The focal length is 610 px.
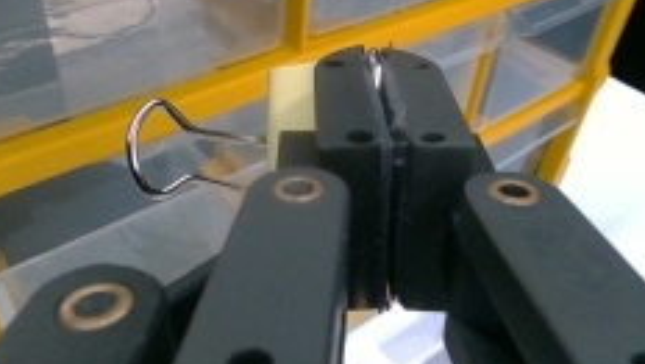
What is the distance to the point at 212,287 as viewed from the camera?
0.210ft

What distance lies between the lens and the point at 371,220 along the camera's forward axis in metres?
0.094

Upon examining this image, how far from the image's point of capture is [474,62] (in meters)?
0.298

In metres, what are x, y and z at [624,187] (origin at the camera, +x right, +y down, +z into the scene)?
(0.258, 0.005, 0.510)

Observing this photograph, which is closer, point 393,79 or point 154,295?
point 154,295

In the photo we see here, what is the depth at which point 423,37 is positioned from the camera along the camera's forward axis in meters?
0.252

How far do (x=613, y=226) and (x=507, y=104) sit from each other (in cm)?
18.8

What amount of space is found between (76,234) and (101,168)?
0.079 ft

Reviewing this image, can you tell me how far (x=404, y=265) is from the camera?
96mm

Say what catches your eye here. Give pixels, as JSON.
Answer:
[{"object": "small cream binder clip", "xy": [298, 104]}]

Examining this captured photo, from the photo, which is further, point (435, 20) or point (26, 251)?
point (435, 20)

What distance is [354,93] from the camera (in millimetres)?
106

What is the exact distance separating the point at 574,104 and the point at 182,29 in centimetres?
30.9

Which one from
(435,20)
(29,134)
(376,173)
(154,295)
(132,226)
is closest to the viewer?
(154,295)

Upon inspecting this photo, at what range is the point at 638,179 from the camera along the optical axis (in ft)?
1.707

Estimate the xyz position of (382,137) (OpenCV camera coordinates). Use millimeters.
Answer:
(9, -7, 92)

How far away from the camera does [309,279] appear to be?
65 mm

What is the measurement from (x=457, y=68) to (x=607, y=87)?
0.418 metres
